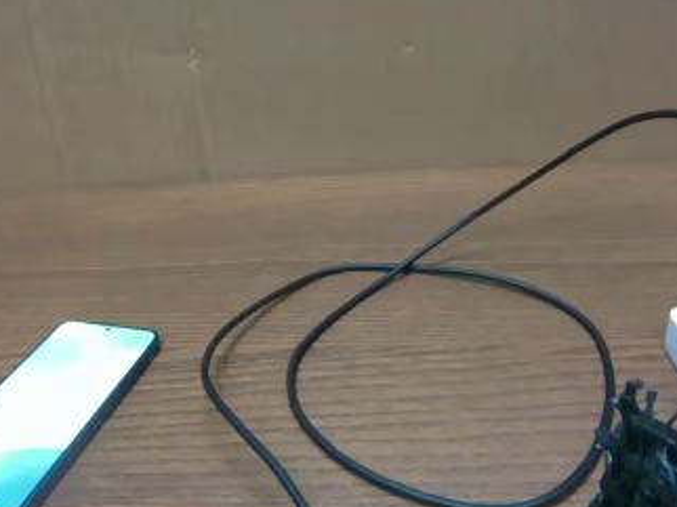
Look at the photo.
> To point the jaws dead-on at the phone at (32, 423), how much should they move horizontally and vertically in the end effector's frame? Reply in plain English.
Go 136 mm left and 192 mm down.
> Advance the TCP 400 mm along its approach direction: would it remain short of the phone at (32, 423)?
No.
